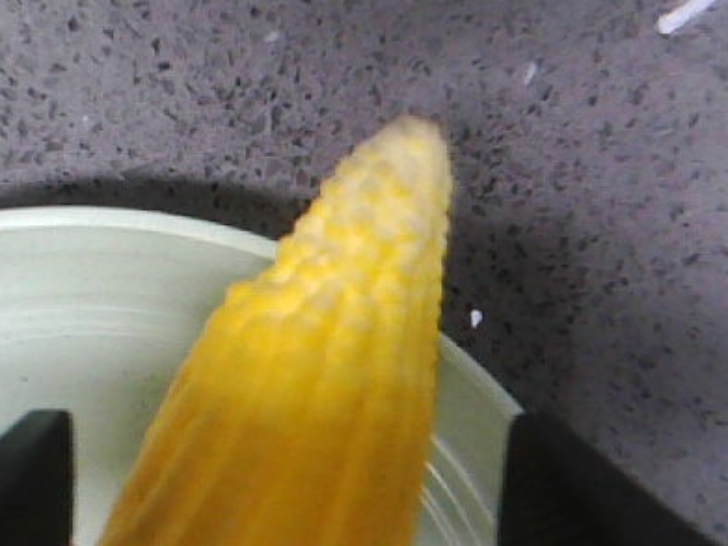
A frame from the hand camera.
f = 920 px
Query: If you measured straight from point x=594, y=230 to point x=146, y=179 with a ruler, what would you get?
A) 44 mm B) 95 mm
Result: B
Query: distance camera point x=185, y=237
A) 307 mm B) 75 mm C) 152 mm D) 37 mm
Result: C
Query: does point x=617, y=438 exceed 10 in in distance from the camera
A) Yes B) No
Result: B
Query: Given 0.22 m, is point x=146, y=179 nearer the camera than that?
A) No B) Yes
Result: B
